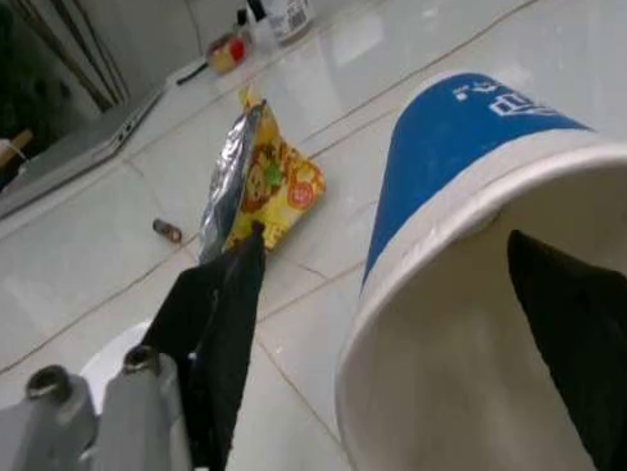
**Question:** quick check: point 466,344 or point 362,407 closer to cam?
**Answer:** Point 362,407.

**Question:** Which is farther away in this picture, point 563,454 or the blue-and-white paper cup @ 503,316?
**Answer:** The blue-and-white paper cup @ 503,316.

**Question:** Camera-wise, point 140,64 or point 578,76, which is closer?
**Answer:** Point 578,76.

**Question:** Give the depth of point 164,327 relative to the camera.
**Answer:** 99 mm.

**Question:** The blue-and-white paper cup @ 503,316 from point 140,64, distance?
**Answer:** 2856 mm.

**Question:** Say the depth of point 285,342.
**Answer:** 215 mm.

